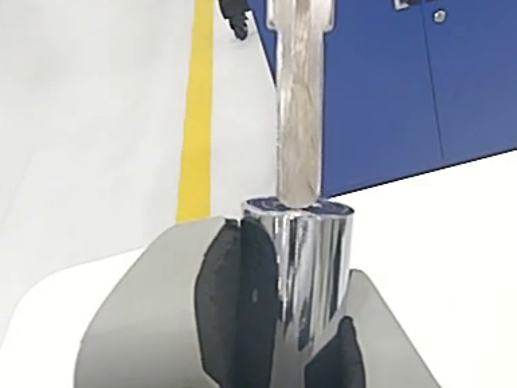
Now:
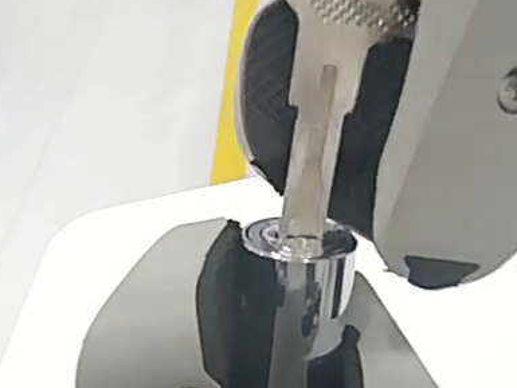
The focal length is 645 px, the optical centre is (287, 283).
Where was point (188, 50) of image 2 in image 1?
[146, 107]
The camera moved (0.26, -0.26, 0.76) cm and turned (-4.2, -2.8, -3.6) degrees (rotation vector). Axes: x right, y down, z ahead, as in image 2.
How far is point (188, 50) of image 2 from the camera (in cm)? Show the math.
Match in image 1: (146, 107)
Lens distortion: small
With the camera's turn undone = (146, 107) rotated by (4.2, 2.8, 3.6) degrees = (189, 49)
Disparity in x = 189 - 188 = 1 px, too small to triangulate
Estimated depth ≈ 225.6 cm
